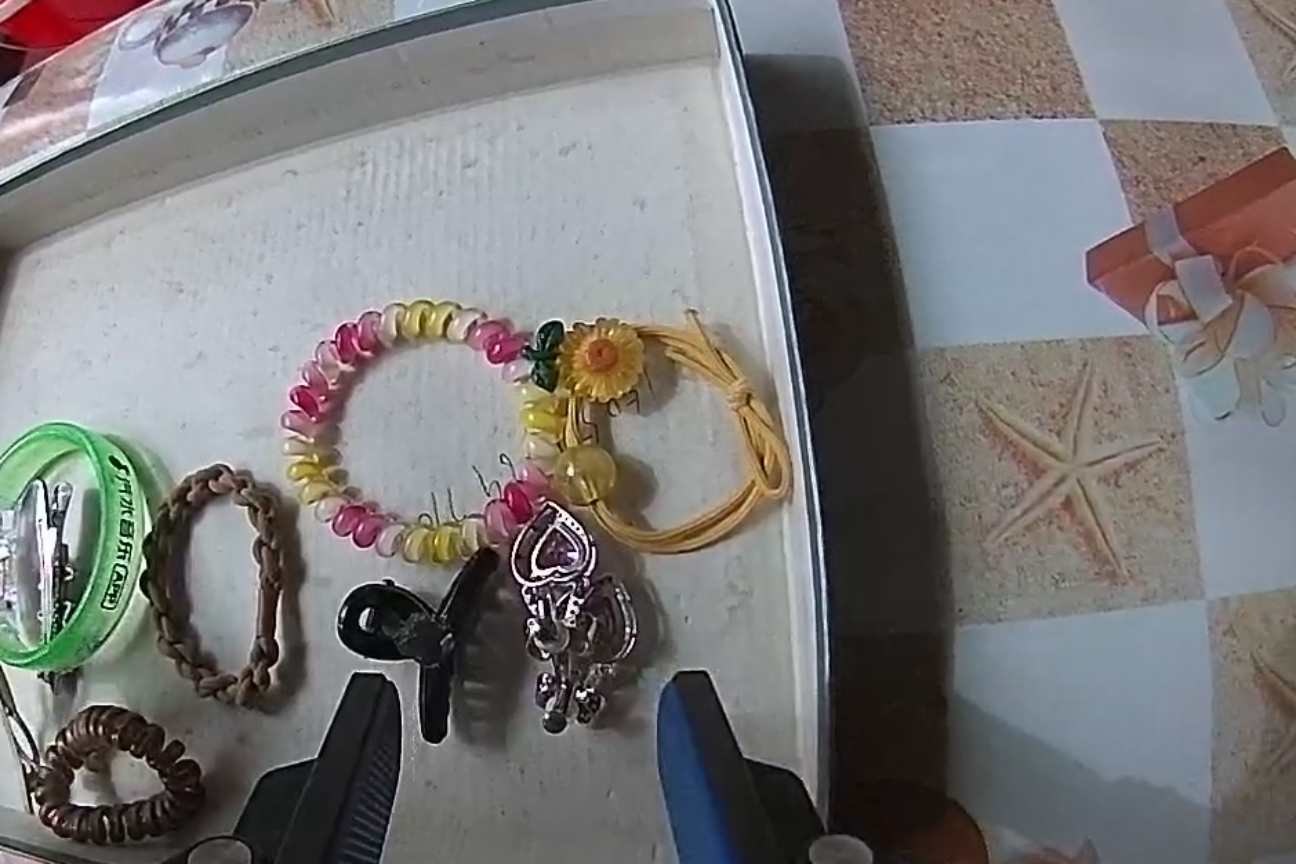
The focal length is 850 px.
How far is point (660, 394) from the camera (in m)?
0.19
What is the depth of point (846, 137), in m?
0.19
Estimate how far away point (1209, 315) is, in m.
0.15
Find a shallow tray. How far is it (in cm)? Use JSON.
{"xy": [534, 156], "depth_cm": 21.1}
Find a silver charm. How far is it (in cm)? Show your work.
Location: (581, 624)
Edges: (556, 504), (597, 716)
Apparent size = sqrt((597 - 556)^2 + (716 - 504)^2) = 216 px
True size ≈ 4.6 cm
Distance = focal length * true size / apparent size = 850 * 4.6 / 216 = 18.1 cm
